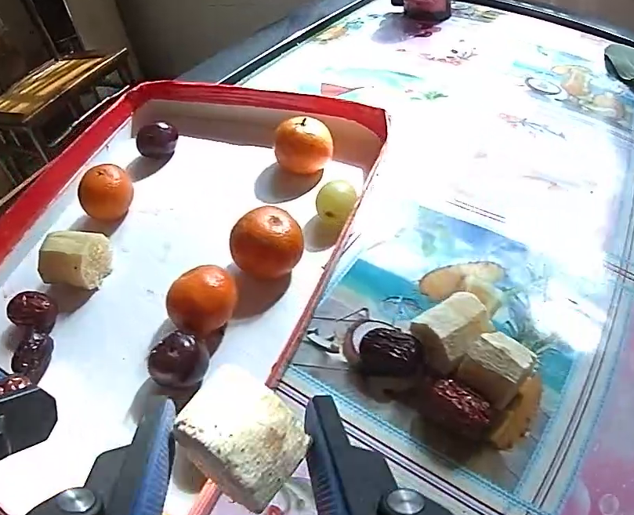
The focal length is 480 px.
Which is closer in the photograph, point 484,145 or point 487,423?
point 487,423

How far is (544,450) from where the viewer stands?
0.174 m

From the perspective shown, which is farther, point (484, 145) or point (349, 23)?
point (349, 23)

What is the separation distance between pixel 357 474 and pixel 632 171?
317 mm

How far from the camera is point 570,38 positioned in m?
0.441

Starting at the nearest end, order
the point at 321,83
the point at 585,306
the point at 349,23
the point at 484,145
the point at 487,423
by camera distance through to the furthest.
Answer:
the point at 487,423
the point at 585,306
the point at 484,145
the point at 321,83
the point at 349,23

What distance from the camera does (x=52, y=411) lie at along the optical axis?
13.4 cm

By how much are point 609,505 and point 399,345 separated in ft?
0.387

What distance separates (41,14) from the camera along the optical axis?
4.501 feet

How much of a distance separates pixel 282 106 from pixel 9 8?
1.524 meters

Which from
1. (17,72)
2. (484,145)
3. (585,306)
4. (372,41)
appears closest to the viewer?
(585,306)

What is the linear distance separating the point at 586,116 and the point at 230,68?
321 mm

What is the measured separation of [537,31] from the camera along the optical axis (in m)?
0.454

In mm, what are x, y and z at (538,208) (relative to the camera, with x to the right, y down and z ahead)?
(135, -31, 270)

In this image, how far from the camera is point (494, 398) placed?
7.01 inches

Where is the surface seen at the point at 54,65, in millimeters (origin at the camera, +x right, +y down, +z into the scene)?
(-857, -674, 1366)

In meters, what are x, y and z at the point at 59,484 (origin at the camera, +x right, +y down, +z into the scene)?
(-0.112, 0.101, 0.175)

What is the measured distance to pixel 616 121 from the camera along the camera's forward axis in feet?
1.089

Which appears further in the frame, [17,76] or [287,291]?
[17,76]

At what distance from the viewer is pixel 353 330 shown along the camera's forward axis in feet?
0.745

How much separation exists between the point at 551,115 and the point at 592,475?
0.275 meters

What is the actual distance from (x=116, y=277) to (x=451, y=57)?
35.3cm

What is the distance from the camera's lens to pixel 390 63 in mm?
413
